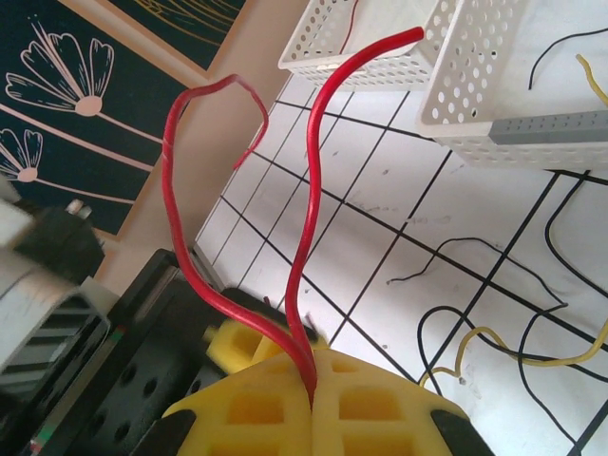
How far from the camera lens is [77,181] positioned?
25.18 inches

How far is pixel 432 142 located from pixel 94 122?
0.545m

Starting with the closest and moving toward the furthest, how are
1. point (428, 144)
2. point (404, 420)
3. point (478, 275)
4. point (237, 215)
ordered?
point (404, 420) → point (478, 275) → point (428, 144) → point (237, 215)

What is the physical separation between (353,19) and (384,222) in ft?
1.170

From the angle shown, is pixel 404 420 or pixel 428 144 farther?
pixel 428 144

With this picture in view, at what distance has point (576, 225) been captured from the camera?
0.262 metres

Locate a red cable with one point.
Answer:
(307, 229)

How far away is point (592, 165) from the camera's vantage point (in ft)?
0.856

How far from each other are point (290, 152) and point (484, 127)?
0.363 meters

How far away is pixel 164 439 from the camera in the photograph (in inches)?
2.23

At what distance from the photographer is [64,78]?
1.904ft

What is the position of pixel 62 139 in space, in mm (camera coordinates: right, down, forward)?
(-394, -152, 607)

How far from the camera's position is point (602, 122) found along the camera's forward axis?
19.6 cm

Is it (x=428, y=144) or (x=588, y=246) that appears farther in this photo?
(x=428, y=144)

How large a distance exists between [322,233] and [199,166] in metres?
0.379

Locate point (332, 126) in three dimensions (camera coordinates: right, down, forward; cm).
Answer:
(4.1, -14.6, 52.1)

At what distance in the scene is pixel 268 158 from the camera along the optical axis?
623mm

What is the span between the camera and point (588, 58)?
0.296 m
